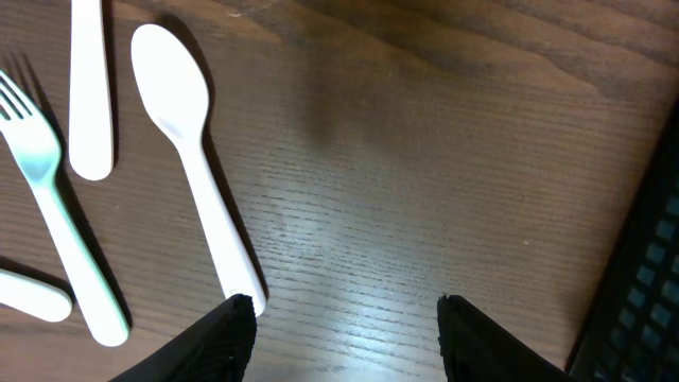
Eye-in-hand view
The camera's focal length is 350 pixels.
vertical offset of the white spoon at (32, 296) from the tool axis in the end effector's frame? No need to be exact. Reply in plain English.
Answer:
Go 0.07 meters down.
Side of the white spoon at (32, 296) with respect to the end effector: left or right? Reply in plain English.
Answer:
Going by the photo, left.
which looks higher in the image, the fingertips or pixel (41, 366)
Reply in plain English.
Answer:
The fingertips are higher in the image.
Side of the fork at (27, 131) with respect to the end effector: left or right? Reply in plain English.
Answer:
Going by the photo, left.
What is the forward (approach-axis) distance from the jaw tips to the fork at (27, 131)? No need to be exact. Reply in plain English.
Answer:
Still 0.10 meters.
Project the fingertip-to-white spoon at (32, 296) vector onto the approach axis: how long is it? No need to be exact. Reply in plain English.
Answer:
The white spoon at (32, 296): 0.08 meters.
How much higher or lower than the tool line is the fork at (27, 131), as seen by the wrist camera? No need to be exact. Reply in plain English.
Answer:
0.02 meters up relative to the gripper axis.
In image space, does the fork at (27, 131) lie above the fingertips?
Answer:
Yes.
